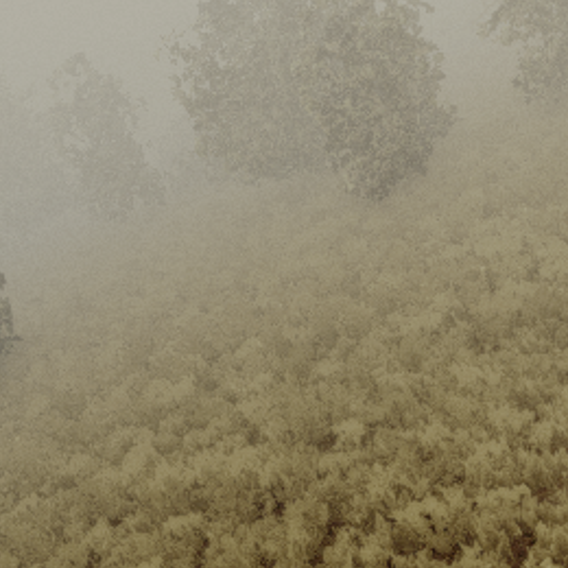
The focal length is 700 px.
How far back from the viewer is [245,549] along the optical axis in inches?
265

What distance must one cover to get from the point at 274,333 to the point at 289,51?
13098mm

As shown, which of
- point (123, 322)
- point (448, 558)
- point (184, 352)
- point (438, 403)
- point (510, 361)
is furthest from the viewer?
point (123, 322)

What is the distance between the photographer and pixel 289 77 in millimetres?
21985

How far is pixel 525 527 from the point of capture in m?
6.13

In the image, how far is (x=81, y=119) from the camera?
30944 millimetres

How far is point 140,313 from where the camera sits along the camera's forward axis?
16.9 meters

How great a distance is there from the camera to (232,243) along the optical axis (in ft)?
69.0

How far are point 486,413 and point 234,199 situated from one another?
20.1 metres

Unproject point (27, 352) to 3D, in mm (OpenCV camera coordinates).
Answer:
(-6671, 1796, 17427)

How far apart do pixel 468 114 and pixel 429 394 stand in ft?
53.4

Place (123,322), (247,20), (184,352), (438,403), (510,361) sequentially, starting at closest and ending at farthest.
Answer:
1. (438,403)
2. (510,361)
3. (184,352)
4. (123,322)
5. (247,20)

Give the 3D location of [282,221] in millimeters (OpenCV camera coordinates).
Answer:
(-138, -1612, 20387)

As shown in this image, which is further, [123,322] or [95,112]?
[95,112]

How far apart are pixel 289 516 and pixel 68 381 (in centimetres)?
883

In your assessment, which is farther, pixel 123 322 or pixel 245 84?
pixel 245 84

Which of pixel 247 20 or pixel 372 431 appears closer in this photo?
pixel 372 431

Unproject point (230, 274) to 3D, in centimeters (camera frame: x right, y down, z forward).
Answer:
(-137, -15, 1718)

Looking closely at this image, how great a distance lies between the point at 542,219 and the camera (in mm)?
12068

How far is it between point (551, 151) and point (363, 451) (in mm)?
9844

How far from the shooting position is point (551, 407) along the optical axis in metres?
7.38

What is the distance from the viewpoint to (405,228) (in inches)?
583

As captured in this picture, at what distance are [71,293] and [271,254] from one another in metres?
9.77
